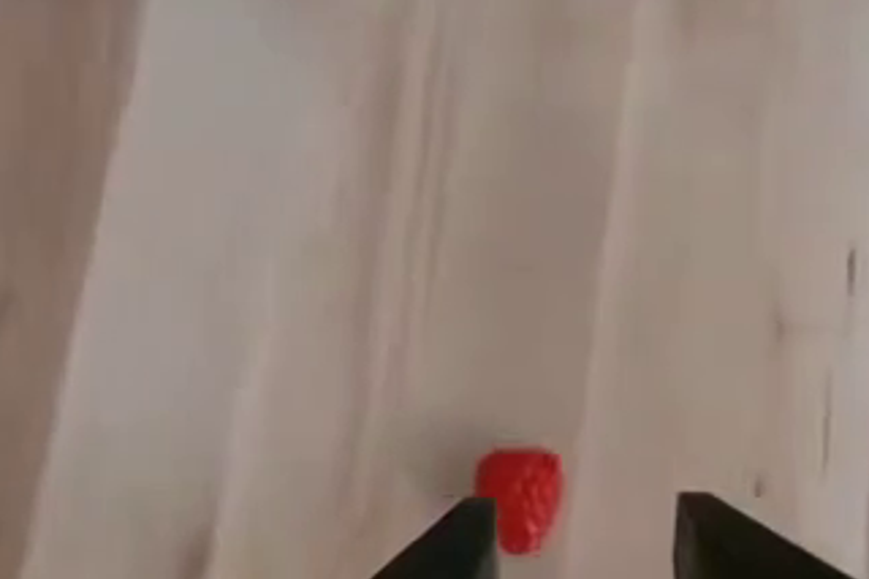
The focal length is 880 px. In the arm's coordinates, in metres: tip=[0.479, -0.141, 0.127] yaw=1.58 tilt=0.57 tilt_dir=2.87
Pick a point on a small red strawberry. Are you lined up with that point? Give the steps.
Small red strawberry: at (520, 496)
Going straight down, the gripper lands at: (471, 536)
Gap right in the picture: about 0.009 m
Gap up in the picture: about 0.010 m
Picture right, in the arm's axes = (cos(yaw), sin(yaw)) = (cos(1.58), sin(1.58)) = (-0.009, 1.000)
Picture up, in the arm's axes = (-sin(yaw), cos(yaw)) = (-1.000, -0.009)
Move = gap right * picture right + gap up * picture up = 0.009 * (-0.009, 1.000) + 0.010 * (-1.000, -0.009) = (-0.010, 0.009) m
New position = tip + move = (0.479, -0.141) + (-0.010, 0.009) = (0.469, -0.132) m
Length of the move = sqrt((-0.010)^2 + 0.009^2) = 0.013 m
Lined up (within 0.02 m)? 0.013 < 0.02, so yes
